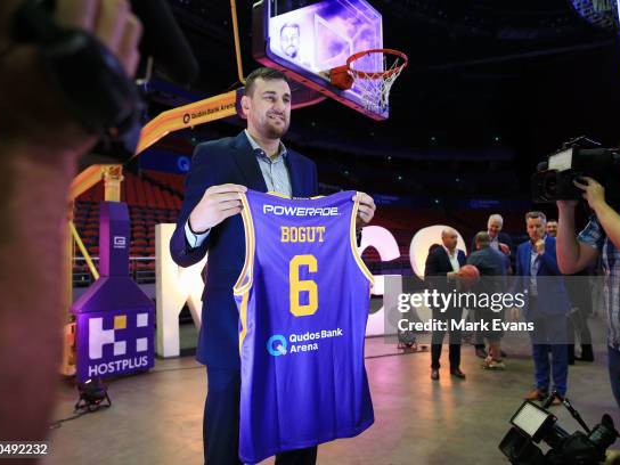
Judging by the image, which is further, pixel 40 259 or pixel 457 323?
pixel 457 323

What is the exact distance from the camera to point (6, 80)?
410 mm

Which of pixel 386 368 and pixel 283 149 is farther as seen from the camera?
pixel 386 368

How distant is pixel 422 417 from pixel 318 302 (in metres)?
2.53

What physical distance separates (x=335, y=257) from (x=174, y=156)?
53.8 feet

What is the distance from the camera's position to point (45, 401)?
0.39 meters

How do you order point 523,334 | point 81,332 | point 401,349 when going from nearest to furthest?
point 81,332
point 401,349
point 523,334

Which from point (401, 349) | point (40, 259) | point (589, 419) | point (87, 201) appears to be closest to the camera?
point (40, 259)

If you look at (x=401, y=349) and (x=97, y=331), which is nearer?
(x=97, y=331)

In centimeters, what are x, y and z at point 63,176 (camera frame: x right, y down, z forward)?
(-24, -6, 43)

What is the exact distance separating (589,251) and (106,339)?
15.8 feet

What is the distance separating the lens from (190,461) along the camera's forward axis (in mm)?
3030

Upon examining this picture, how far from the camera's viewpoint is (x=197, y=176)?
187 centimetres

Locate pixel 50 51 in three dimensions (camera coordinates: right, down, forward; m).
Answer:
(-0.24, -0.17, 0.40)

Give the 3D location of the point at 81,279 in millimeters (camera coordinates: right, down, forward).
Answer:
(-4914, 1019, 9325)

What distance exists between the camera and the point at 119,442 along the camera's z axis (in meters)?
3.37

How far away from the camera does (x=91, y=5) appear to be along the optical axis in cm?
45

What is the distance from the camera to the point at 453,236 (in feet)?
19.5

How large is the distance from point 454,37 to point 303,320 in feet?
58.2

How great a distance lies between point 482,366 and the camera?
19.5ft

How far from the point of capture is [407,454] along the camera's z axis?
3.11 meters

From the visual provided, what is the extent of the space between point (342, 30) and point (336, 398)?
5410 mm

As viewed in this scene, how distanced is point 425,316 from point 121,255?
5.85m
